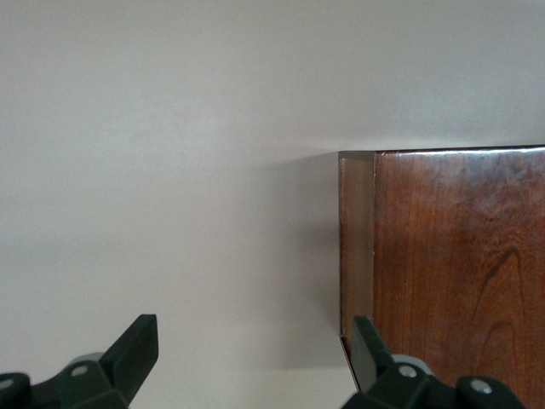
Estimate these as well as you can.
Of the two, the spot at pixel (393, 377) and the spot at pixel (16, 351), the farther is the spot at pixel (16, 351).
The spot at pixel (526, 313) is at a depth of 38.1 centimeters.
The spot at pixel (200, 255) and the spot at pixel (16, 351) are 40.4 centimeters apart.
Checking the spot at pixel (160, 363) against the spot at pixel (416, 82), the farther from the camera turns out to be the spot at pixel (160, 363).
